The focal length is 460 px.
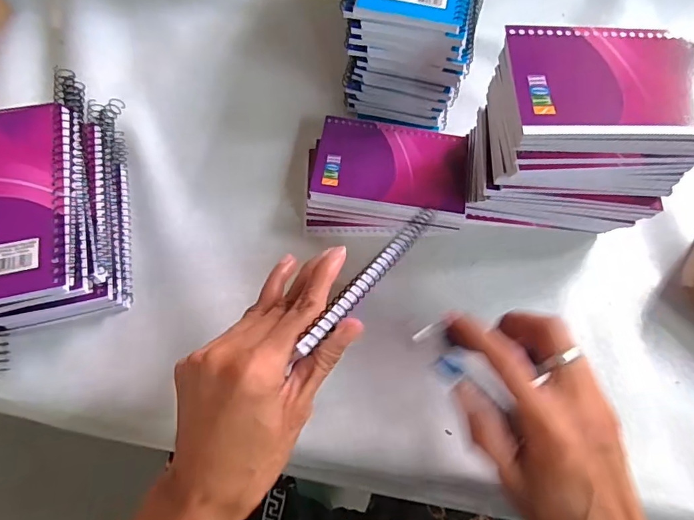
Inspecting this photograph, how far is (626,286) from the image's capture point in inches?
15.18

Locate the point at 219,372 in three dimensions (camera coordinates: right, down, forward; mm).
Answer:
(-61, 53, 227)

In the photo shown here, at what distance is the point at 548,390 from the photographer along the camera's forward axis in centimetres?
23.5

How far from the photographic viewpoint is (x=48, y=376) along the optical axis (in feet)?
1.151

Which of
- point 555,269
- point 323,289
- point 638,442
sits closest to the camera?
point 323,289

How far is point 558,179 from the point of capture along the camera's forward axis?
327 mm

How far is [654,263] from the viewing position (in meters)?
0.395

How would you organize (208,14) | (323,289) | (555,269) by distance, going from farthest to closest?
(208,14) > (555,269) > (323,289)

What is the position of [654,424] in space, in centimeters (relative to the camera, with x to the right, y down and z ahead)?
(22.9, 12.2, 34.5)

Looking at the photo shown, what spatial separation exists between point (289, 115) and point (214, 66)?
0.337 ft

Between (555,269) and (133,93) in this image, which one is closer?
(555,269)

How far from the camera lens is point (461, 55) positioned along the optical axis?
35.9cm

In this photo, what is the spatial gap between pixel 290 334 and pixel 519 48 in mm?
231

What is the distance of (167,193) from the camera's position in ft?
1.318

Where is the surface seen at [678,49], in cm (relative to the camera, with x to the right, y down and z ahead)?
(22.0, -14.0, 29.1)

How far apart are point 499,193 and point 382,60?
0.492 ft

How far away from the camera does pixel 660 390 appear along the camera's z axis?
1.161 feet

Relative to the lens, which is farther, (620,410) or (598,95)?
(620,410)

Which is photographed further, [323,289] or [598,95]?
[598,95]

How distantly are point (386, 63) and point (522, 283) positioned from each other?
219 mm

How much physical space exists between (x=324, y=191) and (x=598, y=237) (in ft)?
0.813

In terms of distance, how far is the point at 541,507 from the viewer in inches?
8.97

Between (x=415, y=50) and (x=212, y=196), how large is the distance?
21.2 cm
